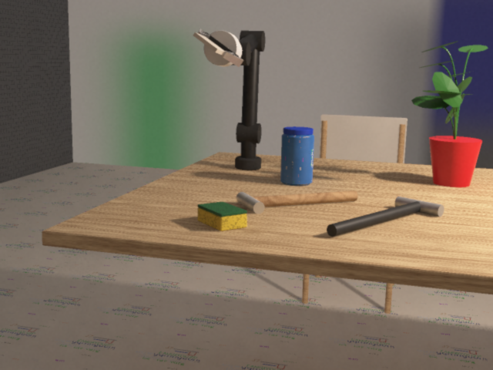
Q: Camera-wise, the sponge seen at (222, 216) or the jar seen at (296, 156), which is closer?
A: the sponge
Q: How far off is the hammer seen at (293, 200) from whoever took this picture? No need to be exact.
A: 1.5 meters
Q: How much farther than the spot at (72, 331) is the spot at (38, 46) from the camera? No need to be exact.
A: 3.3 meters
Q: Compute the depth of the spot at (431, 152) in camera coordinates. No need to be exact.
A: 1.8 meters
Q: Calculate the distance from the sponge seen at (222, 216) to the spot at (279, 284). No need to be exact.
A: 2.1 meters
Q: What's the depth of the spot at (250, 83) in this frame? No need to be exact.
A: 1.9 meters
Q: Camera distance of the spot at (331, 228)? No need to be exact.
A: 1.2 meters
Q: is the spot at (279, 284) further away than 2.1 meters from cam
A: yep
